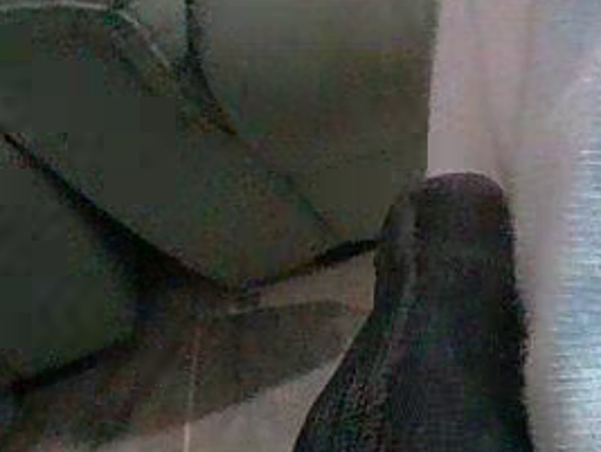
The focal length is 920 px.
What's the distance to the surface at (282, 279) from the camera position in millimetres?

Approximately 1034 millimeters.

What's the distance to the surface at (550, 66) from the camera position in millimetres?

Approximately 61 millimeters.

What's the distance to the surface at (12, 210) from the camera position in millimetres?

Approximately 874 millimeters.

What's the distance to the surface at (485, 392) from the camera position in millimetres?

Approximately 60 millimeters.

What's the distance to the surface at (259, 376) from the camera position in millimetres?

Approximately 976 millimeters.

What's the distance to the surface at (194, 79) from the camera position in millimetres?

Approximately 764 millimeters.

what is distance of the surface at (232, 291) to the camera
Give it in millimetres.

Approximately 1061 millimeters.

